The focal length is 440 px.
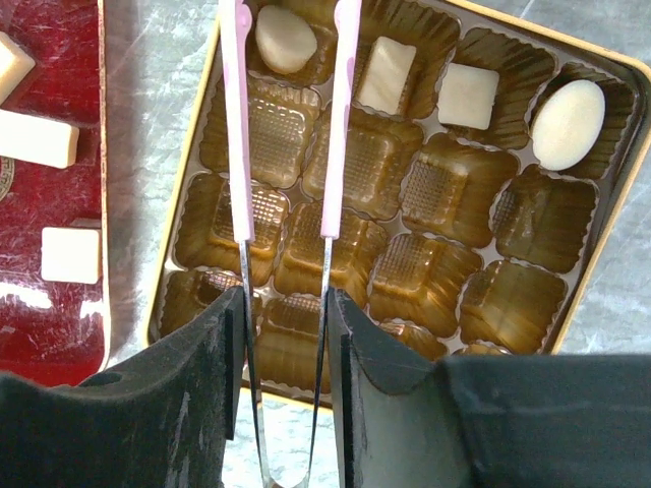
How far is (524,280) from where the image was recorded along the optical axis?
0.734 ft

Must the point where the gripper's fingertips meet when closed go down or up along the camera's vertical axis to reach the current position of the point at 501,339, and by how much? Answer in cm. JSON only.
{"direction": "down", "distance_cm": 2.9}

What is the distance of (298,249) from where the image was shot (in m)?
0.229

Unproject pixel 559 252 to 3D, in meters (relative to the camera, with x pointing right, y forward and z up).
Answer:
(0.107, 0.206, -0.004)

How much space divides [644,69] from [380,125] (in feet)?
0.345

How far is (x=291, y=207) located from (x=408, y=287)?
75mm

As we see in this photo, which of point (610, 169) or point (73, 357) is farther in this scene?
point (73, 357)

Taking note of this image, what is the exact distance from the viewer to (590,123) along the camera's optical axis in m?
0.197

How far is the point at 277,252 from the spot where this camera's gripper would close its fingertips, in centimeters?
8.1

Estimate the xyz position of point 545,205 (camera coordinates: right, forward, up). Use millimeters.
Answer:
(108, 220, 19)

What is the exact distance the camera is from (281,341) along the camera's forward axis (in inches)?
9.12

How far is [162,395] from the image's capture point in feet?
0.197

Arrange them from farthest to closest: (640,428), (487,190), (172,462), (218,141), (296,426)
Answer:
1. (296,426)
2. (487,190)
3. (218,141)
4. (172,462)
5. (640,428)

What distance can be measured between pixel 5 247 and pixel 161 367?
204mm

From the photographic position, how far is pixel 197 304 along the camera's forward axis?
0.231m

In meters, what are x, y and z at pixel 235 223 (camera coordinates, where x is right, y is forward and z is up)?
(-0.029, 0.138, 0.007)

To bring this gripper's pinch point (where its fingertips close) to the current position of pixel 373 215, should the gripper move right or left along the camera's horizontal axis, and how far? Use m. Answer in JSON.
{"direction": "right", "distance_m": 0.037}

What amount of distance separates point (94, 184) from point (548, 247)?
0.228 m

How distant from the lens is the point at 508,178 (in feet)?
0.619

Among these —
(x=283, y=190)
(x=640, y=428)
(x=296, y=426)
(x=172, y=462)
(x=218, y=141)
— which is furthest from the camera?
(x=296, y=426)

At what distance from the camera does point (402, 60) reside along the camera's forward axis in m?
0.201

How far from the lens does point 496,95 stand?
211 millimetres

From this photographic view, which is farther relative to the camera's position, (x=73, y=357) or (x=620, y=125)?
(x=73, y=357)

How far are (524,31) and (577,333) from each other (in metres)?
0.178

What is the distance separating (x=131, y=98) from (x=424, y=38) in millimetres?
144

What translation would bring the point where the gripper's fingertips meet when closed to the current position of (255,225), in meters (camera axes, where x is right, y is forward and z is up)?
(-0.023, 0.077, 0.028)
